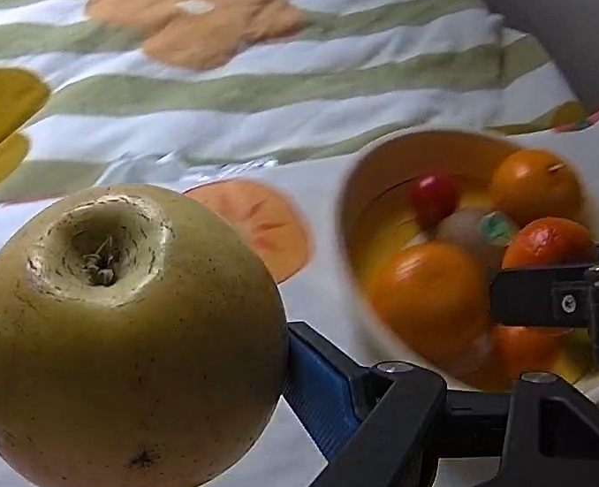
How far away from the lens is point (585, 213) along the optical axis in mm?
398

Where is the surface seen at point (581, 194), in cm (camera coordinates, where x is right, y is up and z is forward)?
(17.6, 2.6, 38.0)

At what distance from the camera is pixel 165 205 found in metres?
0.123

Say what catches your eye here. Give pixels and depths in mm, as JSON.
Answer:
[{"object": "bowl", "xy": [359, 186], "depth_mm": 379}, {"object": "yellow-brown pear", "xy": [125, 345], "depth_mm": 107}]

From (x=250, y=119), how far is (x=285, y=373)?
2.032 feet

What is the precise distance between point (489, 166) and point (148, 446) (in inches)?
14.01

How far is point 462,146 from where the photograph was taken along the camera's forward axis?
0.417 m

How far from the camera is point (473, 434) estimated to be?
0.338ft

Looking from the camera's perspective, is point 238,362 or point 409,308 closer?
point 238,362

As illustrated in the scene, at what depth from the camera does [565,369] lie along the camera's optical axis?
339 millimetres

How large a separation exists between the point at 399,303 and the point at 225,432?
197 mm

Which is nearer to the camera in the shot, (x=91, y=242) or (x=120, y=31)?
(x=91, y=242)

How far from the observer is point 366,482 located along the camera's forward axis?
0.077 metres

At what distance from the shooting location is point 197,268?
117 mm

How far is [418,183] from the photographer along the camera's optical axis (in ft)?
1.268

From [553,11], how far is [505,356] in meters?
0.943

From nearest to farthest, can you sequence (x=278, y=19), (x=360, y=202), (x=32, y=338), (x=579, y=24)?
1. (x=32, y=338)
2. (x=360, y=202)
3. (x=278, y=19)
4. (x=579, y=24)

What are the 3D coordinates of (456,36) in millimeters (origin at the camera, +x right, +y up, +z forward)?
(230, 279, 879)
